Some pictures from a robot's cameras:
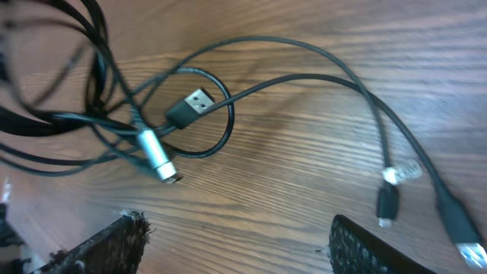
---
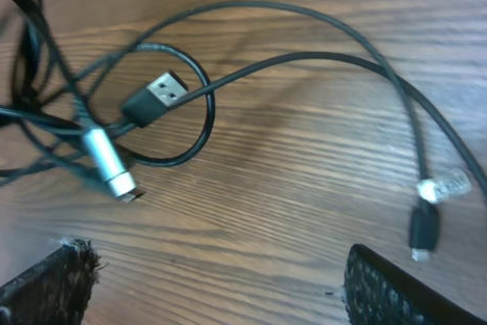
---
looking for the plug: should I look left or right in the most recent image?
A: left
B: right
B: right
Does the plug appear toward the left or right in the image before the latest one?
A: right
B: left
A: right
